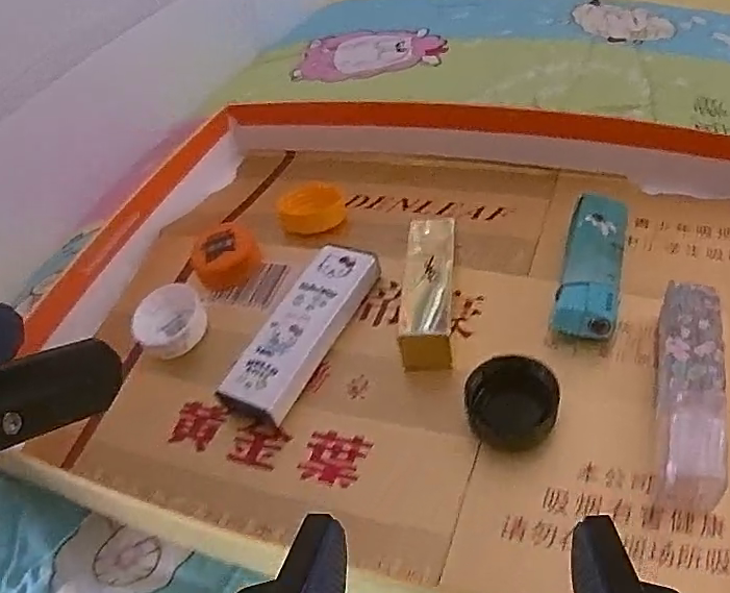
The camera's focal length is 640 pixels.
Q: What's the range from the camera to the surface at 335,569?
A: 11.1 cm.
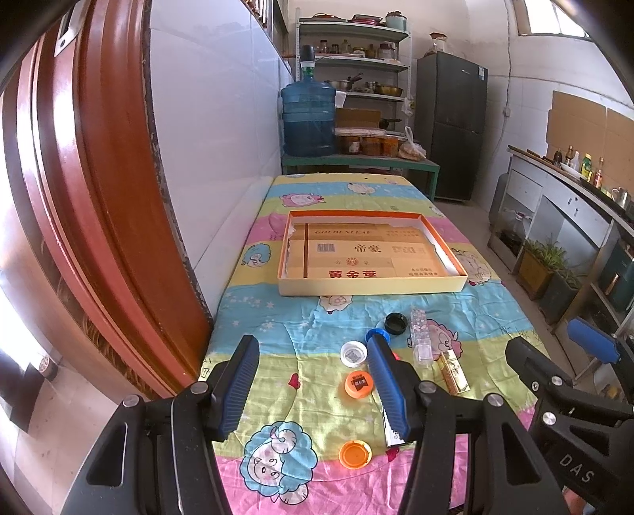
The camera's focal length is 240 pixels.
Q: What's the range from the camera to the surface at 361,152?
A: 111.7 cm.
